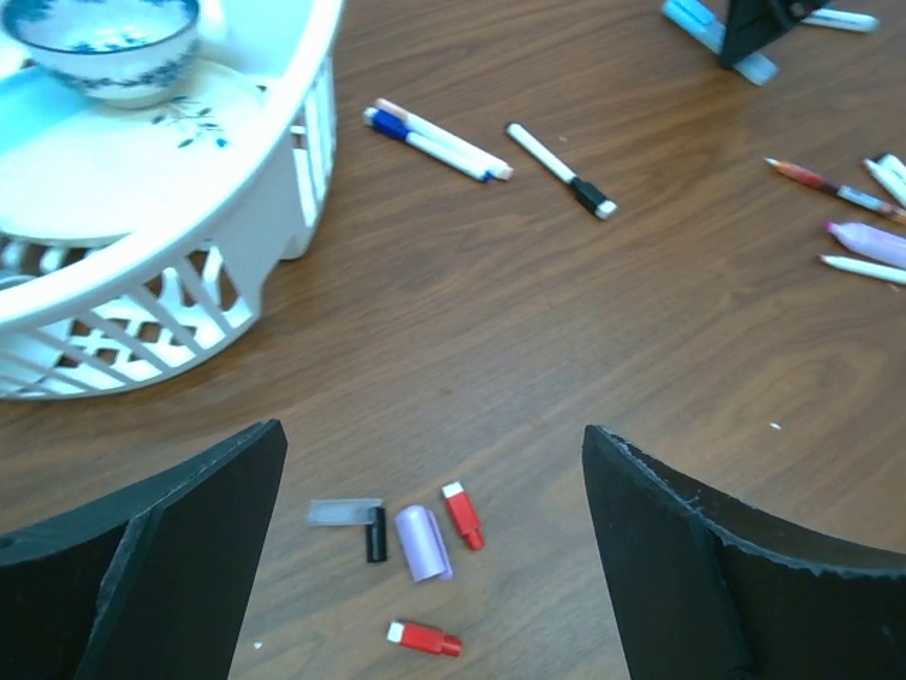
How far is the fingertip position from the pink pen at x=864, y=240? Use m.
Around 0.434 m.
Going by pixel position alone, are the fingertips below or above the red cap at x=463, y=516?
Above.
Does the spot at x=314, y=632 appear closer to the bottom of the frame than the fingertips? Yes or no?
Yes.
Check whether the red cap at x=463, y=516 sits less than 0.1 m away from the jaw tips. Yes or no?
No.
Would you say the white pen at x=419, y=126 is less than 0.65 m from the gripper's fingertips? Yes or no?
Yes.
